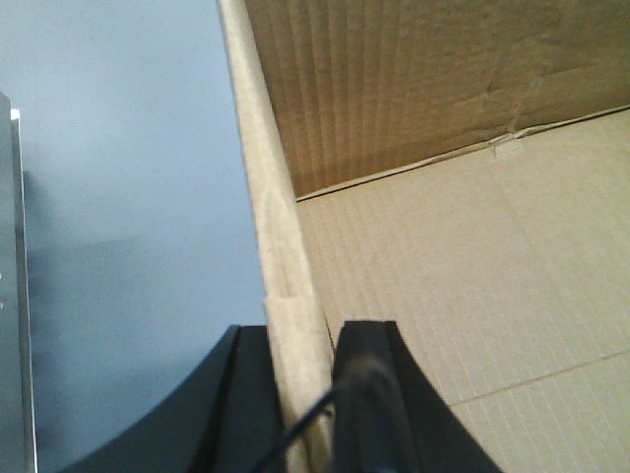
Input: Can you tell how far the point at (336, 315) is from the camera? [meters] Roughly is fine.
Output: Roughly 0.29 m.
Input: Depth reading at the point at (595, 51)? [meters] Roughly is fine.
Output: Roughly 0.28 m.
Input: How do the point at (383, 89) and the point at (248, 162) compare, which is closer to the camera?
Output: The point at (248, 162).
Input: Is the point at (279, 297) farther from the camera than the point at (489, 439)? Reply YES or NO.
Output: NO.
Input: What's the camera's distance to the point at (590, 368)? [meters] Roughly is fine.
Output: Roughly 0.27 m.
